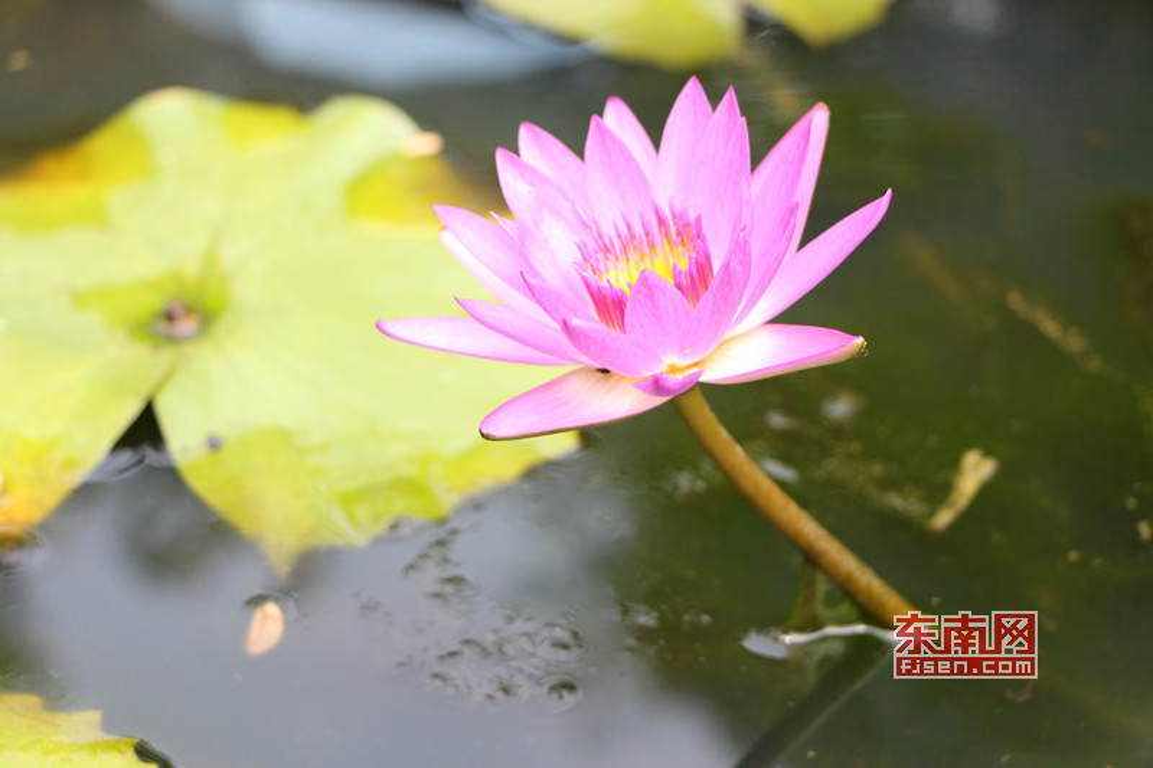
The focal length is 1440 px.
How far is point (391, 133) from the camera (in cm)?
47.2
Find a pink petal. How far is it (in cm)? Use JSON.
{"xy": [464, 339], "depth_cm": 30.2}
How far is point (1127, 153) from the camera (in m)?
0.465
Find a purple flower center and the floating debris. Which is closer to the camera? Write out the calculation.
Purple flower center: pixel (643, 254), depth ≈ 31.4 cm
Floating debris: pixel (963, 487), depth ≈ 37.5 cm
Depths: 31.4 < 37.5
Closer: purple flower center
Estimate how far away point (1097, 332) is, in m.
0.408
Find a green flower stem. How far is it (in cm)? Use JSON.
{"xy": [789, 513], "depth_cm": 32.3}
